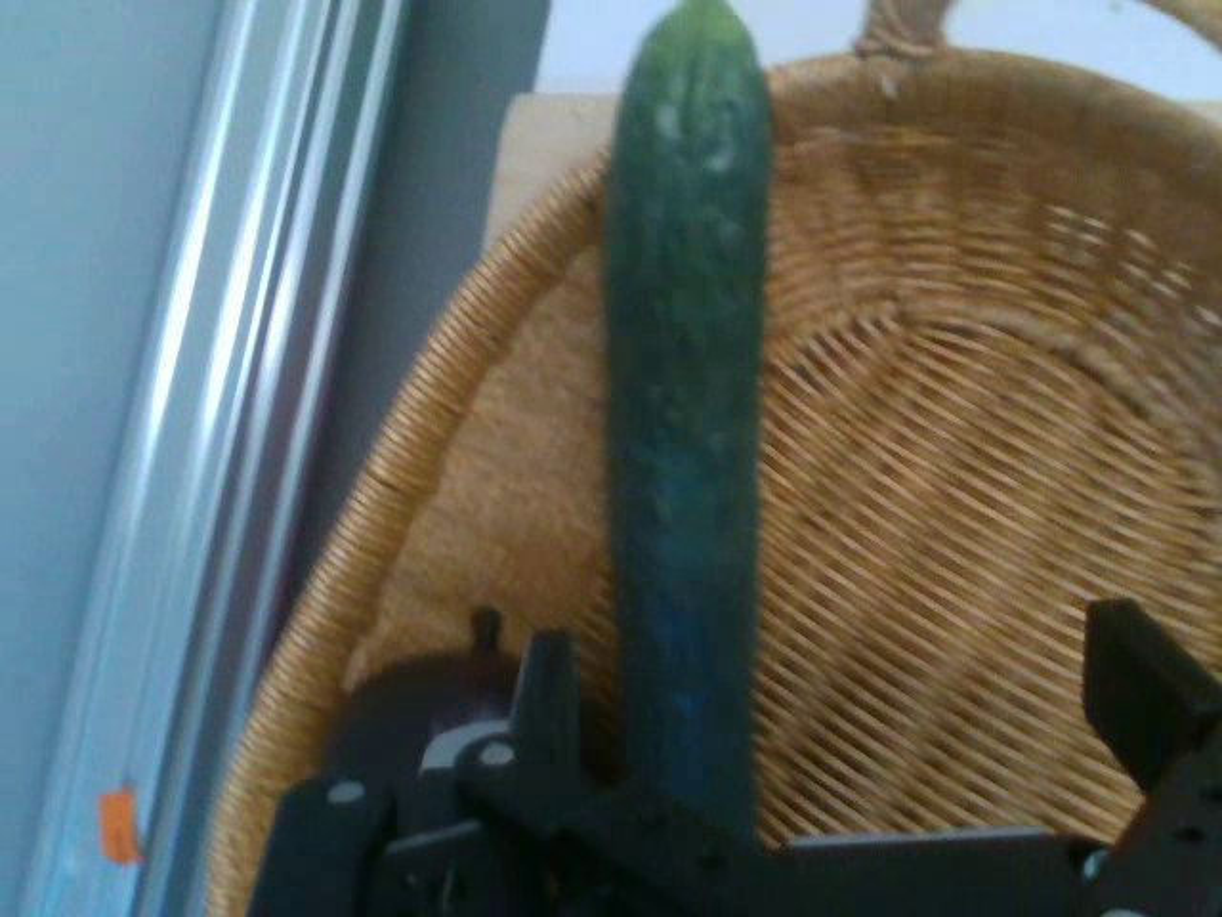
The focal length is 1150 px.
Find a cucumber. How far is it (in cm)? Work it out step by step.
Pixel: (684, 247)
Opposite edges: (607, 414), (756, 418)
Apparent size = √((756 - 607)² + (418 - 414)²) = 149 px
Real size ≈ 3.6 cm
Depth = focal length × real size / apparent size = 1150 × 3.6 / 149 = 27.8 cm
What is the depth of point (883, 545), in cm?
32.4
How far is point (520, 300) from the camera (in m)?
0.320
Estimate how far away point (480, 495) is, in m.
0.337
